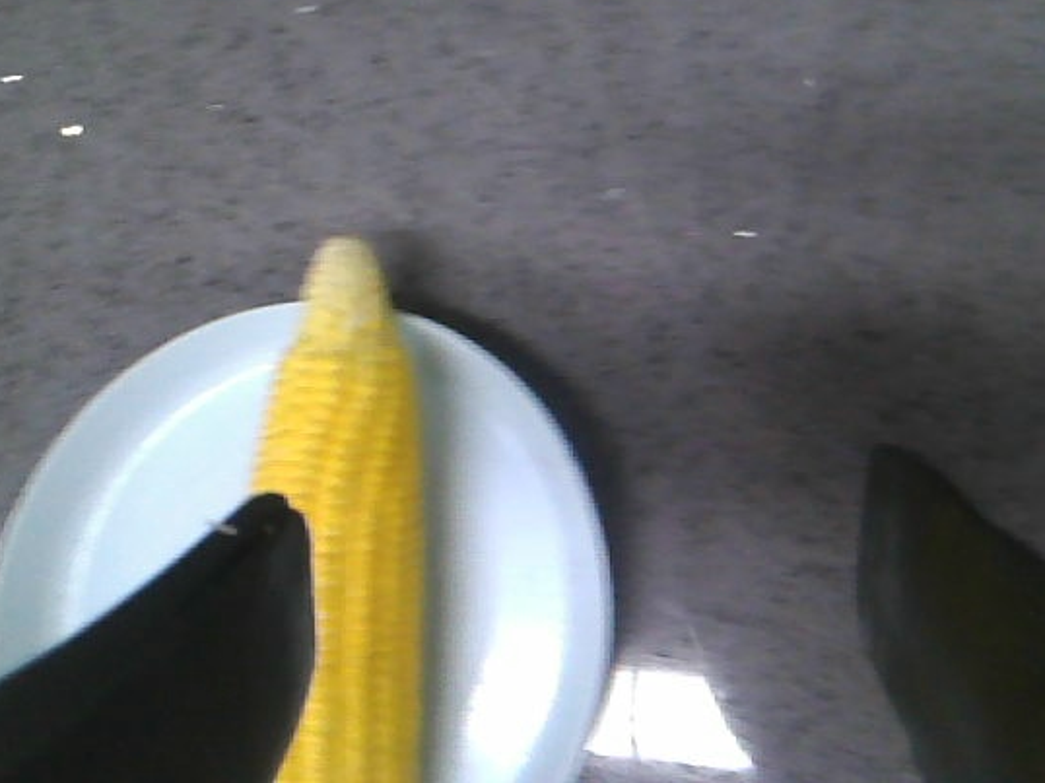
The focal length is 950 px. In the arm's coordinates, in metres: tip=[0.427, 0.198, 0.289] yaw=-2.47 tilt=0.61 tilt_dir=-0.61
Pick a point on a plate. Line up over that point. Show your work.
Plate: at (148, 467)
Spot straight below the gripper: (709, 529)
Error right in the image ≈ -0.171 m
Error up in the image ≈ 0.024 m
Image right, in the arm's axes = (cos(yaw), sin(yaw)) = (cos(-2.47), sin(-2.47)) = (-0.783, -0.622)
Image up, in the arm's axes = (-sin(yaw), cos(yaw)) = (0.622, -0.783)
Move = error right * image right + error up * image up = -0.171 * (-0.783, -0.622) + 0.024 * (0.622, -0.783) = (0.149, 0.088) m
New position = tip + move = (0.427, 0.198) + (0.149, 0.088) = (0.576, 0.286) m
Length of the move = sqrt(0.149^2 + 0.088^2) = 0.173 m
Lined up before moving (within 0.02 m)? 0.173 >= 0.02, so no
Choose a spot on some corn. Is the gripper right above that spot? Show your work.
Corn: at (338, 451)
Spot straight below the gripper: (709, 529)
Error right in the image ≈ -0.088 m
Error up in the image ≈ 0.023 m
Image right, in the arm's axes = (cos(yaw), sin(yaw)) = (cos(-2.47), sin(-2.47)) = (-0.783, -0.622)
Image up, in the arm's axes = (-sin(yaw), cos(yaw)) = (0.622, -0.783)
Move = error right * image right + error up * image up = -0.088 * (-0.783, -0.622) + 0.023 * (0.622, -0.783) = (0.083, 0.037) m
New position = tip + move = (0.427, 0.198) + (0.083, 0.037) = (0.510, 0.235) m
Length of the move = sqrt(0.083^2 + 0.037^2) = 0.091 m
Lined up (within 0.02 m)? 0.091 >= 0.02, so no
